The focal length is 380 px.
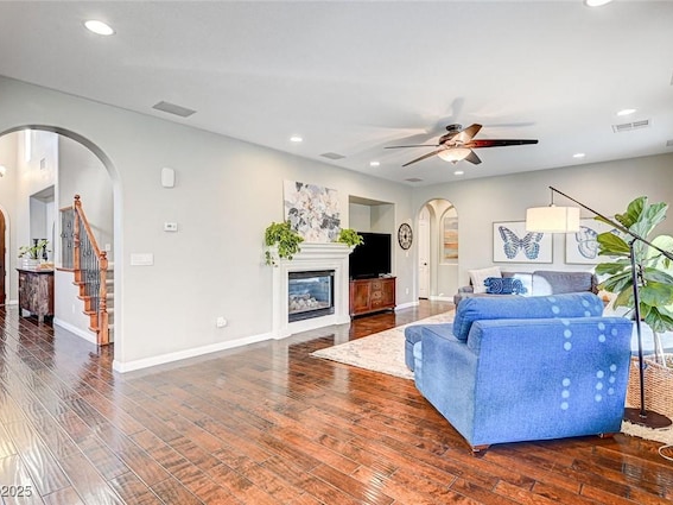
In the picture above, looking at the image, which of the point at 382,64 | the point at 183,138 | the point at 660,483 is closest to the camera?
the point at 660,483

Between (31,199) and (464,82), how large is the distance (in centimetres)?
1008

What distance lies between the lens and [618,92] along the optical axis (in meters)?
3.61

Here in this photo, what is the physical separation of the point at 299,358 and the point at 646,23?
4.28 meters

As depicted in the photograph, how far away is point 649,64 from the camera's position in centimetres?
309

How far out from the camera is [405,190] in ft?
28.2

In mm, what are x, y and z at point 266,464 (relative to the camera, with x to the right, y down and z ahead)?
(-421, 1274, 2300)

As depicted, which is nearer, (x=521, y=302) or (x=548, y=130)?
(x=521, y=302)

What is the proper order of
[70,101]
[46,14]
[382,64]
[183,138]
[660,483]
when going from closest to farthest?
1. [660,483]
2. [46,14]
3. [382,64]
4. [70,101]
5. [183,138]

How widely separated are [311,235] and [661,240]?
175 inches

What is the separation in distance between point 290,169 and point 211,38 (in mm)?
3210

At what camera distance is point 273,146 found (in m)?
5.54

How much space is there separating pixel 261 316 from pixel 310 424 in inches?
112

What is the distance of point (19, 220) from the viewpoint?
931cm

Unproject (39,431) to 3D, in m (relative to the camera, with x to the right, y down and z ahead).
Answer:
(-2.09, 1.27, 2.73)

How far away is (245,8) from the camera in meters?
2.39

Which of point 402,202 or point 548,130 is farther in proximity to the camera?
point 402,202

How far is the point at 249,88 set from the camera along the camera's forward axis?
3570 millimetres

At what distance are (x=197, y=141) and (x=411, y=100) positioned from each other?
264 centimetres

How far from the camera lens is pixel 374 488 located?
2.05 meters

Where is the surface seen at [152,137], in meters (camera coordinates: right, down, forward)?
(-2.07, -1.29, 4.31)

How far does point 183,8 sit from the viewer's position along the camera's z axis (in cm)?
240

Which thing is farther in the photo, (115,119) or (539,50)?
(115,119)
